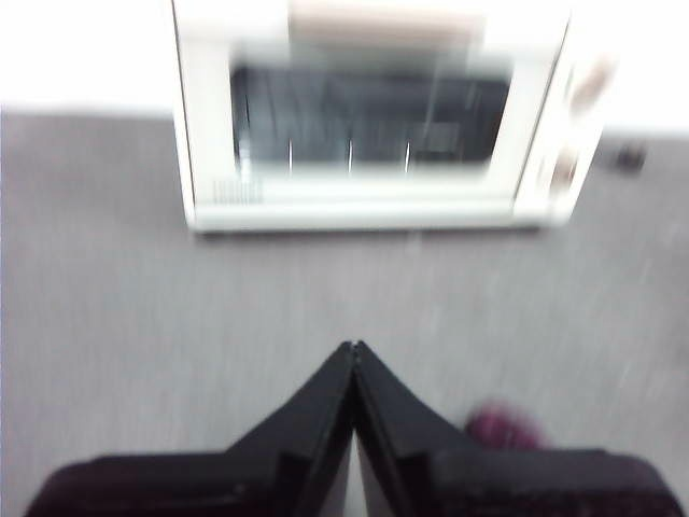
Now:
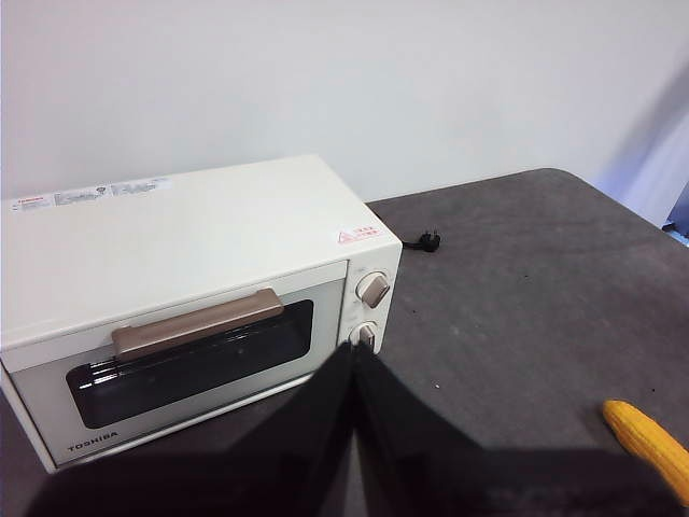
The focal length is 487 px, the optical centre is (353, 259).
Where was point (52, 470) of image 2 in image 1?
[191, 217]
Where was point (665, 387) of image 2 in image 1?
out of view
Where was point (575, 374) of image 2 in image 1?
out of view
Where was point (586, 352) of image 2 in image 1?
out of view
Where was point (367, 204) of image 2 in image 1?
hidden
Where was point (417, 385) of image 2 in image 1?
[615, 262]
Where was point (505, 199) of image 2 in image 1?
out of view
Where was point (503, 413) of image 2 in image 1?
out of view
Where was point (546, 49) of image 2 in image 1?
out of view
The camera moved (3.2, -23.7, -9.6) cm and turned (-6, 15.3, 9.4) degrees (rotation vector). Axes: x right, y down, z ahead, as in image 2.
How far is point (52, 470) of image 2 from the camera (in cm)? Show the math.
Match in image 1: (191, 217)
Lens distortion: small
Corrected for the turn = (191, 217) rotated by (6, -15.3, -9.4) degrees = (15, 198)
Parallax in y = 198 − 470 = -272 px
Pixels from centre = 198 − 259 = -61 px
Depth = (focal length × move down − pixels from centre × move ahead) ÷ parallax = (487 × (-23.7) − (-61) × (-9.6)) ÷ (-272) = (-11541.9 − 585.6) ÷ (-272) = -12127.5 ÷ (-272) = 44.6 cm
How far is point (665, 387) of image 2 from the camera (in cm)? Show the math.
Match in image 1: out of view, so can't triangulate
Depth ≈ 64.5 cm
